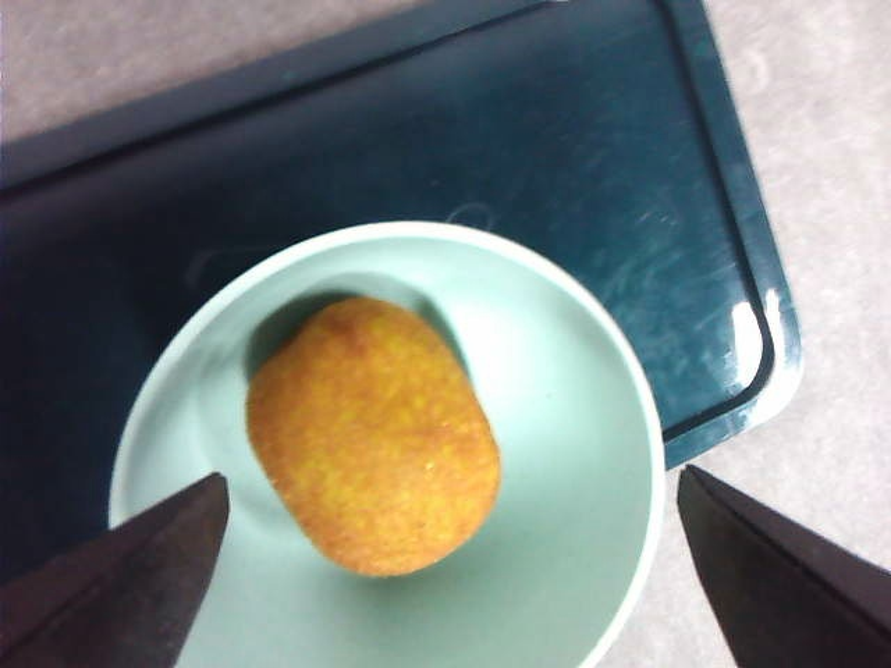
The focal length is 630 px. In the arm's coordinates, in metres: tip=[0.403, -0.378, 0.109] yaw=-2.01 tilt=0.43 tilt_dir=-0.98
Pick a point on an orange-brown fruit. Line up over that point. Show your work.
Orange-brown fruit: pixel (373, 436)
Spot straight below the gripper: (435, 462)
Error right in the image ≈ -0.014 m
Error up in the image ≈ 0.007 m
Image right, in the arm's axes = (cos(yaw), sin(yaw)) = (cos(-2.01), sin(-2.01)) = (-0.425, -0.905)
Image up, in the arm's axes = (-sin(yaw), cos(yaw)) = (0.905, -0.425)
Move = error right × image right + error up × image up = -0.014 × (-0.425, -0.905) + 0.007 × (0.905, -0.425) = (0.012, 0.010) m
Target = tip + move = (0.403, -0.378) + (0.012, 0.010) = (0.415, -0.368) m
Distance to move = √(0.012² + 0.010²) = 0.016 m
Lined up to begin with (within 0.02 m)? 0.016 < 0.02, so yes
